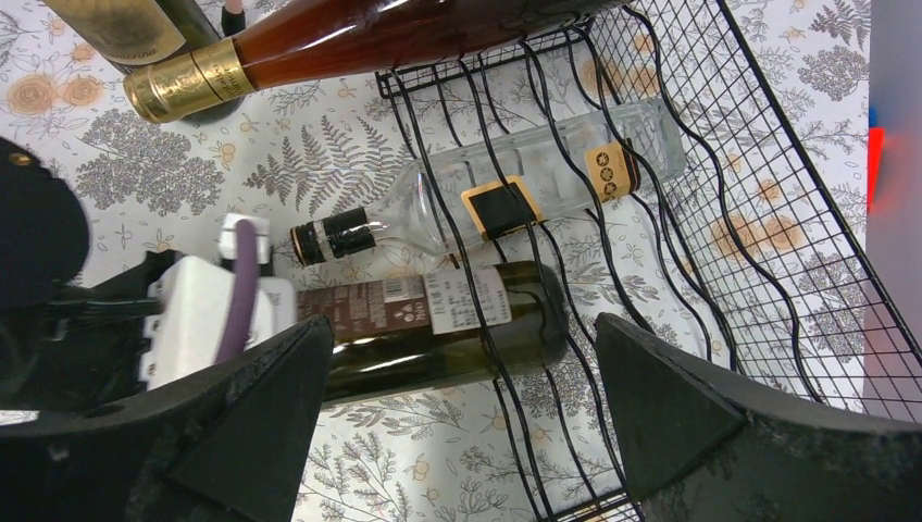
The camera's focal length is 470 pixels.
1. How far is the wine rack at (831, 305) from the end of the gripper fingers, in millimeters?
approximately 381 mm
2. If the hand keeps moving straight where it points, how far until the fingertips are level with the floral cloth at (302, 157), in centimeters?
approximately 24.3 cm
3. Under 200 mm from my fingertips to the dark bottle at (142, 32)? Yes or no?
no
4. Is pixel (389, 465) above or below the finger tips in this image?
below
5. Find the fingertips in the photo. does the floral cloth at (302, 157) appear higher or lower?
higher
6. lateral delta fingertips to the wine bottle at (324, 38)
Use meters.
left 0.075 m
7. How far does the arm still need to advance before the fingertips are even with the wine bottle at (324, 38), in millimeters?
approximately 173 mm
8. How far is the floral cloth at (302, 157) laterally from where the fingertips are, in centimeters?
left 13.7 cm
